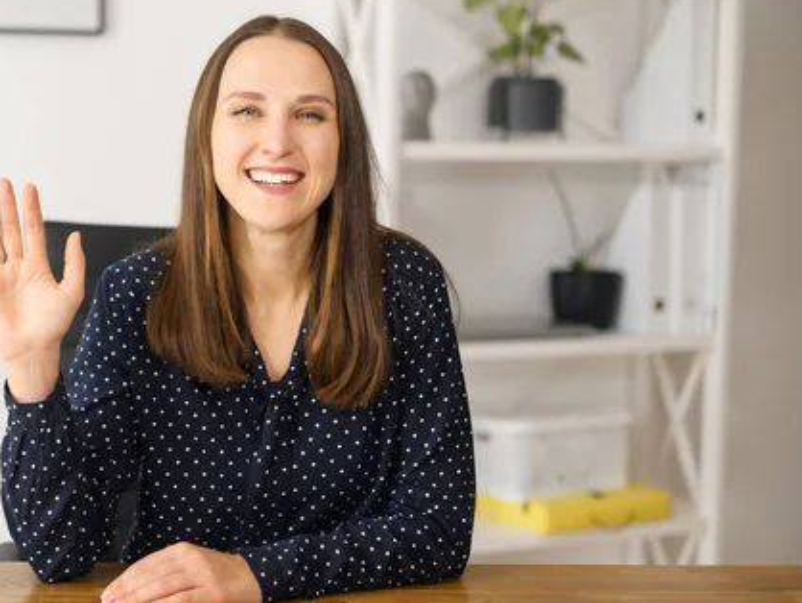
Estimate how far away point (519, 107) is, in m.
2.789
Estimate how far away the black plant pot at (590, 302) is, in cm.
295.9
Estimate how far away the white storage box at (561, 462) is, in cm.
279.3
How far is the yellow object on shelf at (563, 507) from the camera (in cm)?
278.7
